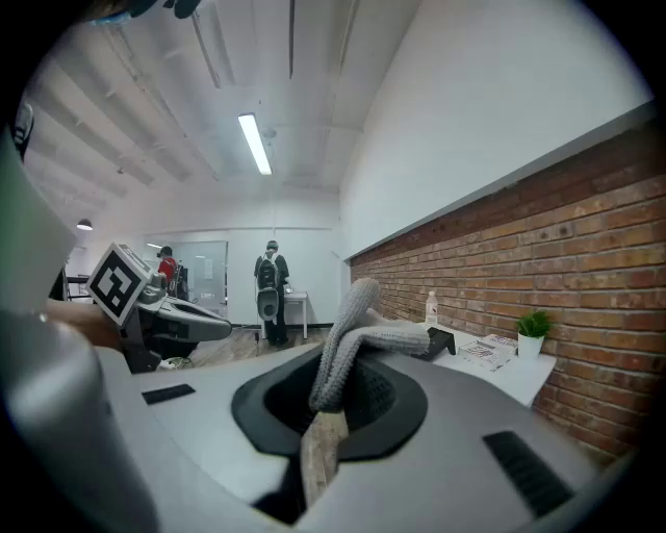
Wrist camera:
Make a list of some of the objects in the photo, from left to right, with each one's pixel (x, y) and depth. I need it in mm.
ceiling light: [251, 132], 1460 mm
black backpack: [269, 275], 2415 mm
white table: [299, 297], 2803 mm
clear plastic bottle: [432, 303], 825 mm

